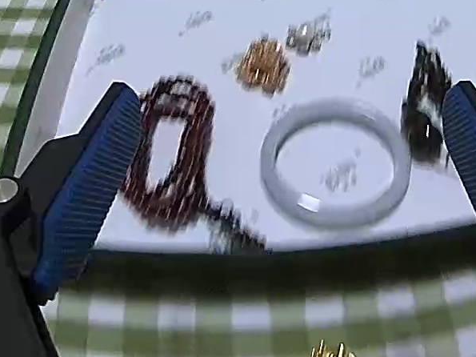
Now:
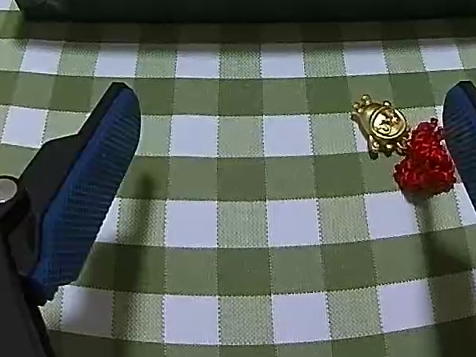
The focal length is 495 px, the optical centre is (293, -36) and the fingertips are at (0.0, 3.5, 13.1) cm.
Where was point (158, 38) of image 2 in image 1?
[142, 292]
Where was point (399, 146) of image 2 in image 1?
out of view
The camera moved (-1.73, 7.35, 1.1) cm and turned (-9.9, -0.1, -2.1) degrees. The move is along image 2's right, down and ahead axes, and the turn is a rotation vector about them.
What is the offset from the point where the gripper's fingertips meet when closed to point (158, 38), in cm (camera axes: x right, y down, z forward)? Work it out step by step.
Match in image 1: (142, 292)
Lens distortion: too large to triangulate
Depth by eye: about 17.1 cm
Right of the camera = (x - centre x) * depth / focal length = (158 - 293) * 17.1 / 495 = -4.7 cm
Down from the camera = (y - centre y) * depth / focal length = (38 - (-36)) * 17.1 / 495 = 2.6 cm
From the fingertips = (right, down, depth) - fingertips = (-4.7, 2.6, 17.1) - (0.0, 3.5, 13.1) = (-4.7, -0.9, 4.0) cm
Would the fingertips close on that exact spot? no
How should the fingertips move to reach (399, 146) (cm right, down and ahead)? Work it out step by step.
Match in image 1: out of view, so can't triangulate
Depth by eye: about 14.5 cm
Right of the camera: about 3.3 cm
Down from the camera: about 5.7 cm
From the fingertips = (right, down, depth) - fingertips = (3.3, 5.7, 14.5) - (0.0, 3.5, 13.1) = (3.3, 2.2, 1.4) cm
Would the fingertips close on that exact spot? no
